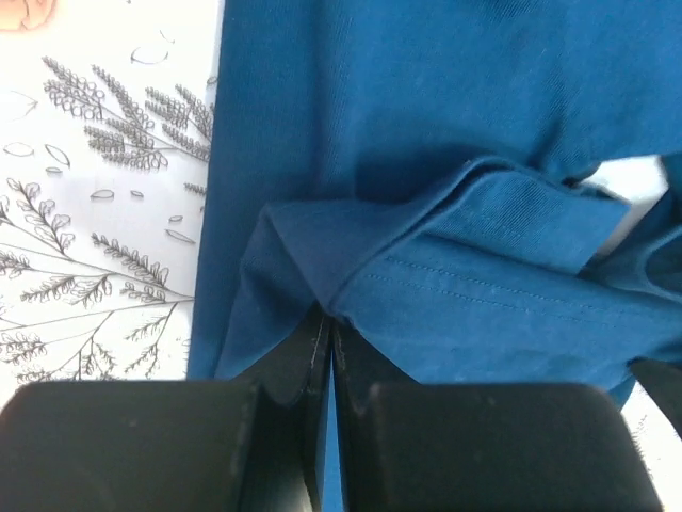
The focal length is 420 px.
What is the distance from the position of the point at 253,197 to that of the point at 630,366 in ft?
0.61

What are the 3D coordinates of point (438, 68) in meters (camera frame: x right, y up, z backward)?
(0.029, 0.053, -0.115)

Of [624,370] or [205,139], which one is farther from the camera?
[624,370]

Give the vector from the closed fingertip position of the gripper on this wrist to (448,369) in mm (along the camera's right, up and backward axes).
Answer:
(48, -26, -20)

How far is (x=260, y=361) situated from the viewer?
90mm

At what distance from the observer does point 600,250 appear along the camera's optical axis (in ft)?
0.55

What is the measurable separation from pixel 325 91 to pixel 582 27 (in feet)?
0.24

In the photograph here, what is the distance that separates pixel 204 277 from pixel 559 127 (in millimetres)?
120

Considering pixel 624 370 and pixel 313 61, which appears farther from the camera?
pixel 624 370

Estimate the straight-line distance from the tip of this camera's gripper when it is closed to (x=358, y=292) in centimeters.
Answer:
2.3

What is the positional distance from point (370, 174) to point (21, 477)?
0.11 m

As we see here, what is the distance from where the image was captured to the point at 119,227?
0.402 ft

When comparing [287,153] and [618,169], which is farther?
[618,169]

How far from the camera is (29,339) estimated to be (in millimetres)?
134

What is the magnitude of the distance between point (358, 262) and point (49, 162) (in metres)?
0.09

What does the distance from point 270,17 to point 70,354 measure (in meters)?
0.12

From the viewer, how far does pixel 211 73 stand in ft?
0.35

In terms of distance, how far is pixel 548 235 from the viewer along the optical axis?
0.14 meters

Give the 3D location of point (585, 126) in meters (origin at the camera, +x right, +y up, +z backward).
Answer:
(0.077, 0.040, -0.125)

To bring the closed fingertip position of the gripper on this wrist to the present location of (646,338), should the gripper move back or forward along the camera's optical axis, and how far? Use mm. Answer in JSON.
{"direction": "forward", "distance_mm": 30}

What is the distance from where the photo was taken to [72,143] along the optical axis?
0.356 feet

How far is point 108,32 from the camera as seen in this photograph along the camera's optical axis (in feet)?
0.32

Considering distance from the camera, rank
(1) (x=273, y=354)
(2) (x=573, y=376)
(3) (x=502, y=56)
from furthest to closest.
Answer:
(2) (x=573, y=376)
(3) (x=502, y=56)
(1) (x=273, y=354)

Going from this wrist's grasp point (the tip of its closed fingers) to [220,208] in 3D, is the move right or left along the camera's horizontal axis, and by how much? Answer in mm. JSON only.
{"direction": "left", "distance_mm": 32}

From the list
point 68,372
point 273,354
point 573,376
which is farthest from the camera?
point 573,376

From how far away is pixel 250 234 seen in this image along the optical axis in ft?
0.42

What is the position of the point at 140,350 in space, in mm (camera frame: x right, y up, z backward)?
(-68, -32, -146)
